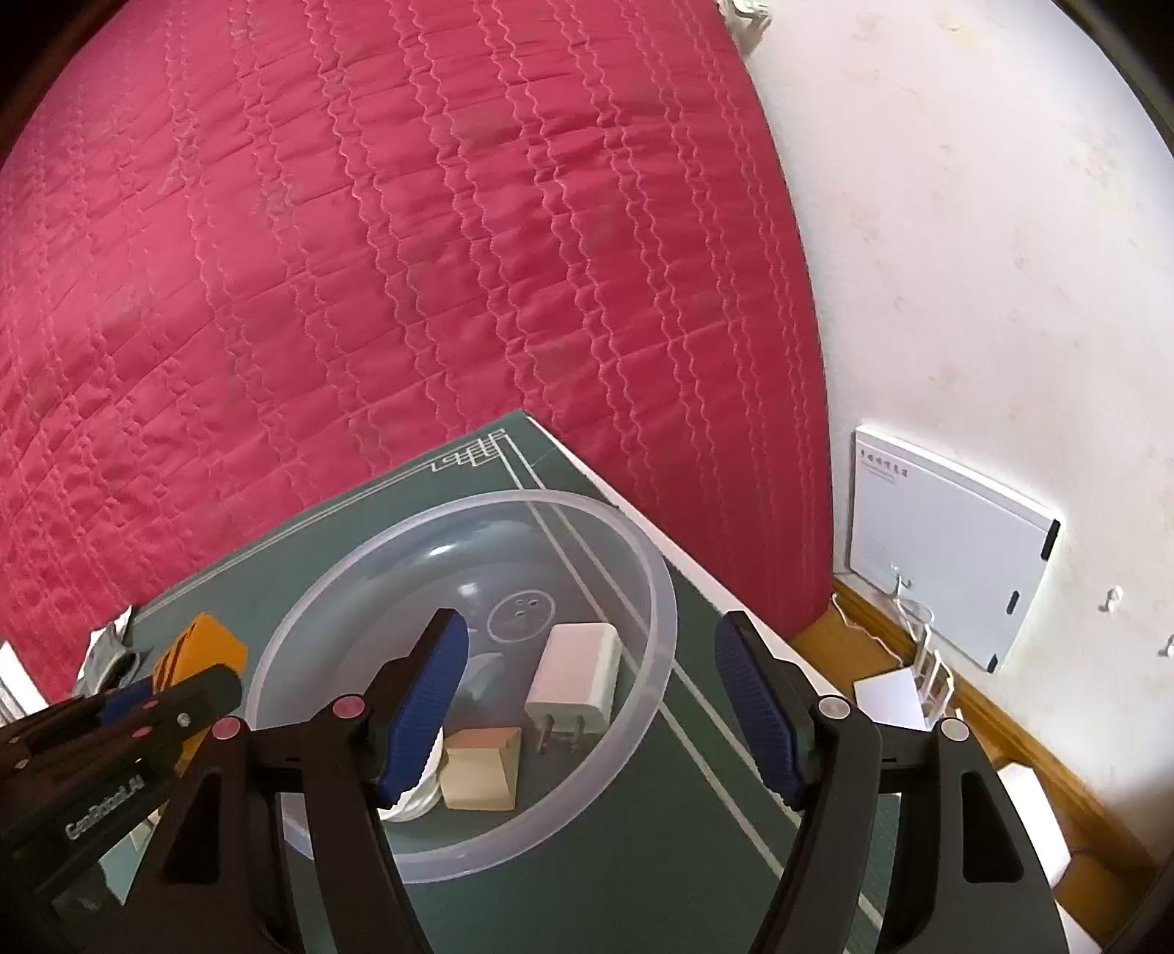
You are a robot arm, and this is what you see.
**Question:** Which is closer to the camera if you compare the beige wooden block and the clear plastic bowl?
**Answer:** The beige wooden block is in front.

